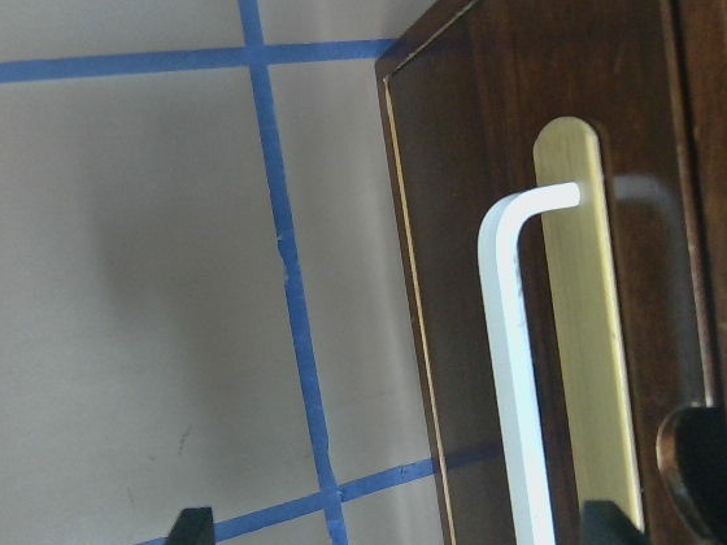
the white bent bar seen at <504, 221> left/right of gripper ... Right.
the white bent bar seen at <504, 221> along-axis offset from fingertips ... 2.8 centimetres.
vertical aim offset for the white bent bar seen at <504, 221>, gripper frame ... 7.9 centimetres up.
